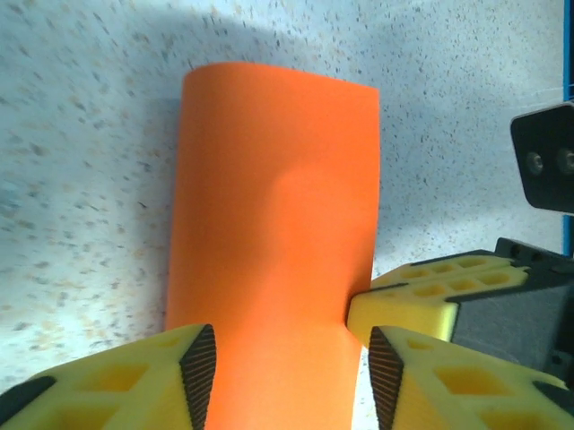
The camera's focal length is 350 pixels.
(1) Distance and direction, both horizontal and vertical, from the gripper's aim to the orange sheet @ [278, 178]?
Solution: Move 0.5 centimetres to the left and 3.0 centimetres up to align with the orange sheet @ [278, 178].
(2) Along the gripper's pointing direction, would the orange sheet @ [278, 178] lie beyond a 3 centimetres advance?
Solution: yes
